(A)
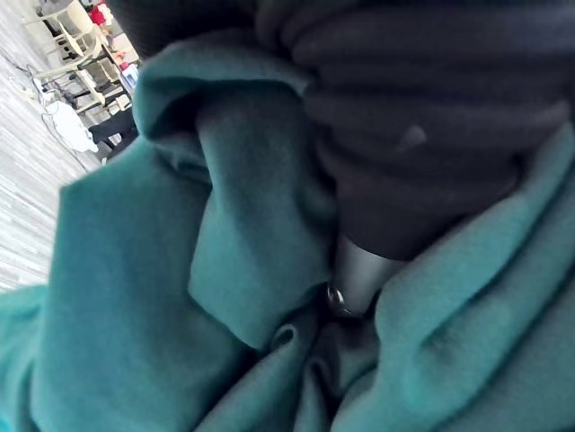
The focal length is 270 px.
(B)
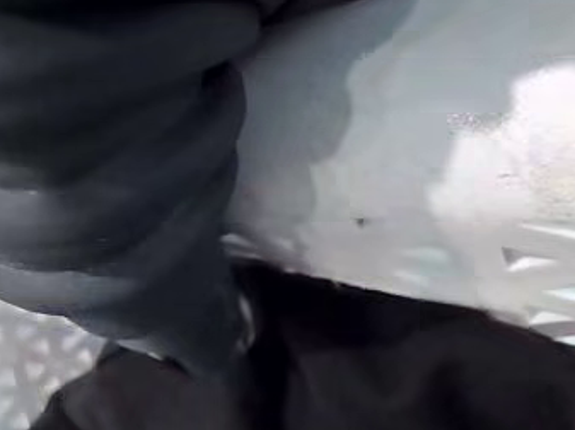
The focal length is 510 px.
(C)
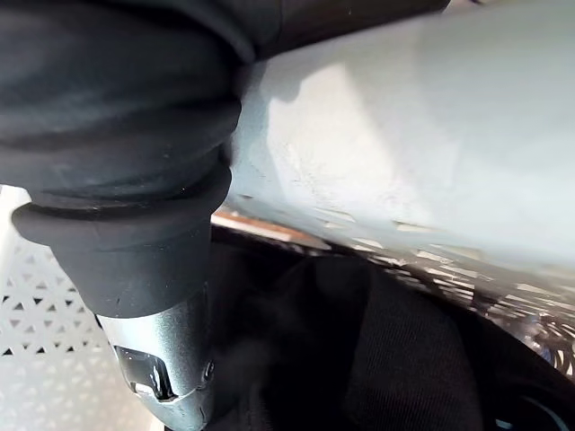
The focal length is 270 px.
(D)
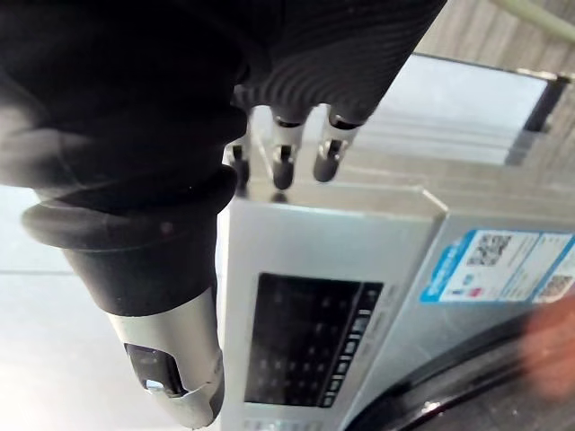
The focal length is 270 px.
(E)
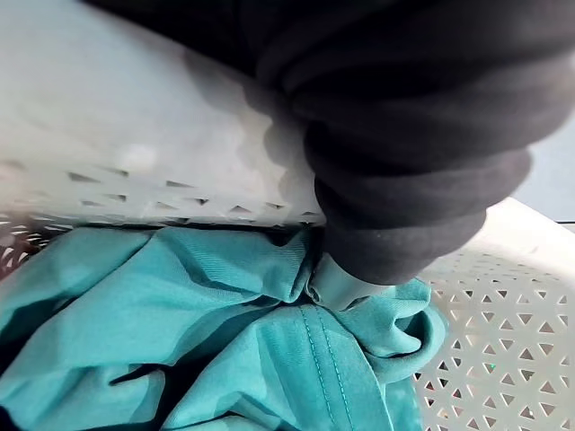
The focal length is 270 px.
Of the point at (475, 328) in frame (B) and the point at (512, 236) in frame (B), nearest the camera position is the point at (512, 236) in frame (B).
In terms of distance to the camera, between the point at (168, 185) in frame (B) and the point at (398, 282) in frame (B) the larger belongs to the point at (398, 282) in frame (B).
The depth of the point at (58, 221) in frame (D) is five centimetres.
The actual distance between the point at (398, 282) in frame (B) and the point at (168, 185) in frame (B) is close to five centimetres.
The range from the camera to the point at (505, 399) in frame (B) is ten centimetres.
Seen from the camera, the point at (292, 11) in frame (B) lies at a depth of seven centimetres.
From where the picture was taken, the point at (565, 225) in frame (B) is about seven centimetres away.
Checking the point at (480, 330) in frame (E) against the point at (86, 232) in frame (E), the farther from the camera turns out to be the point at (480, 330) in frame (E).
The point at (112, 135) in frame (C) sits five centimetres from the camera.
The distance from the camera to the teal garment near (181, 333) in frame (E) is ten centimetres.
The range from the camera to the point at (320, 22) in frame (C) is five centimetres.
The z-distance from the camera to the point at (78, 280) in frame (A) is seven centimetres.
